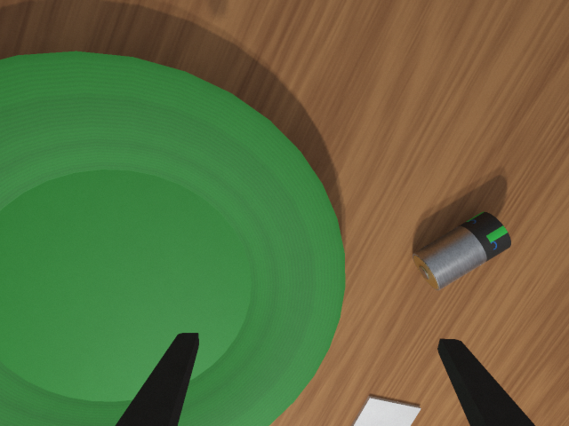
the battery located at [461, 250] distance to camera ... 23.1 centimeters
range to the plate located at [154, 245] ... 20.8 centimeters
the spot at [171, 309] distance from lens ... 22.2 centimeters
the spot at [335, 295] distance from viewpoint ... 22.8 centimeters
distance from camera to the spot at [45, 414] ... 22.2 centimeters
